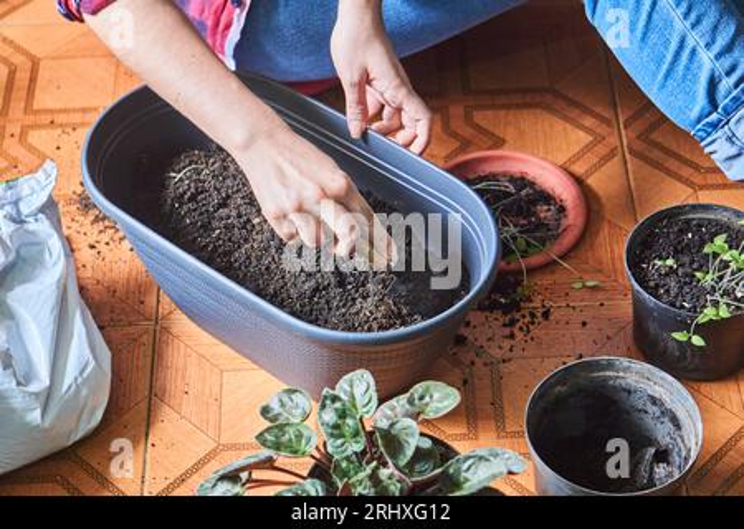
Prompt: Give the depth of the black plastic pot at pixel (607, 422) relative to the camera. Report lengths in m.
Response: Around 1.46 m.

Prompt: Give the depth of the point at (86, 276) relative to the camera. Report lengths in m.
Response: Around 1.64 m.

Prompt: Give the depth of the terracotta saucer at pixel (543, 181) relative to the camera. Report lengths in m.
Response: Around 1.69 m.

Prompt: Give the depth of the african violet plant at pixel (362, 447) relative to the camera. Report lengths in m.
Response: Around 1.27 m.

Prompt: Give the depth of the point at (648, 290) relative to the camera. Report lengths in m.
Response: Around 1.51 m.

